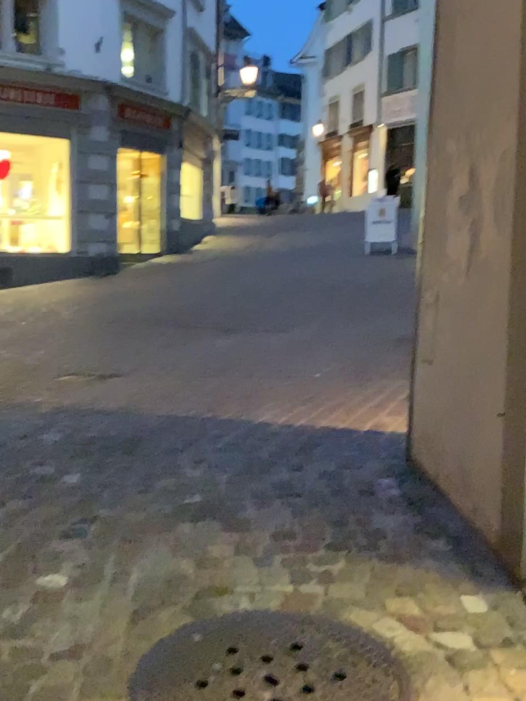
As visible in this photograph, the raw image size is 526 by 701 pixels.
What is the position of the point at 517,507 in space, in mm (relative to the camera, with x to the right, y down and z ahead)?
(753, 466, 2755)

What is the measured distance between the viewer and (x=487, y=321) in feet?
10.0

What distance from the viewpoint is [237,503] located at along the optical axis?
350 cm

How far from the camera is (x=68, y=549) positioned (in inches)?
121

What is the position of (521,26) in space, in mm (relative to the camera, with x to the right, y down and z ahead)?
(762, -960, 2686)

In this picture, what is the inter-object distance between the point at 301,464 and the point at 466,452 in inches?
37.6

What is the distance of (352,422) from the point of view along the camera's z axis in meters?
4.54

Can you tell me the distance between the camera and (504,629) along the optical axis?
8.33 feet

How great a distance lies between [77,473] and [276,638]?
1.63 m

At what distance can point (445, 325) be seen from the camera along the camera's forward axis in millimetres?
3389

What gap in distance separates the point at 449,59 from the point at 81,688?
2368 millimetres

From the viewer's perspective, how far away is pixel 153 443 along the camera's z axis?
433 cm

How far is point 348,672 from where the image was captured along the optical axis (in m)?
2.34

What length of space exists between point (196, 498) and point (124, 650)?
1.14m

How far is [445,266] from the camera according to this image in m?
3.35

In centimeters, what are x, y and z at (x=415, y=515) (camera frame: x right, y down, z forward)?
(55, 60, 333)
